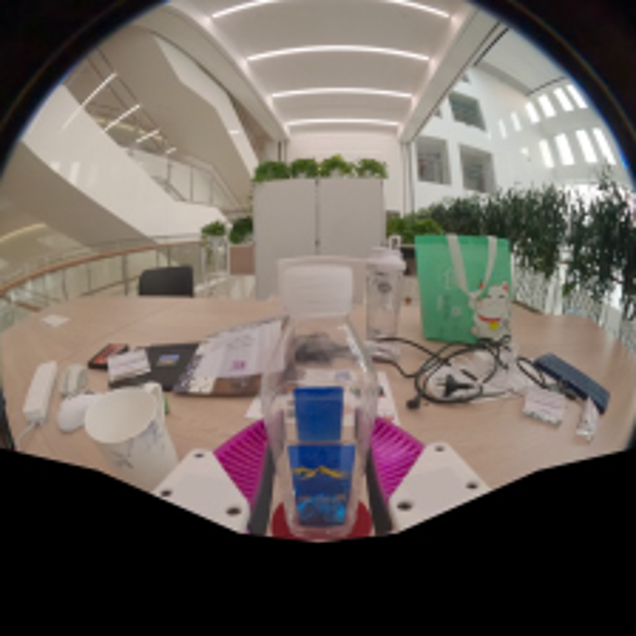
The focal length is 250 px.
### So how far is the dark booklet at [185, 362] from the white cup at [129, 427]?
26.4 centimetres.

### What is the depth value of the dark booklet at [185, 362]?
43.3 centimetres.

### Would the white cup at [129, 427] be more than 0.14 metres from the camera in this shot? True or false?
True.

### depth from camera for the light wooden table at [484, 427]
26.4 centimetres.

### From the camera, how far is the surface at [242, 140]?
508.3 centimetres.

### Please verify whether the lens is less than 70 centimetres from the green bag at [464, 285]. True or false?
True.

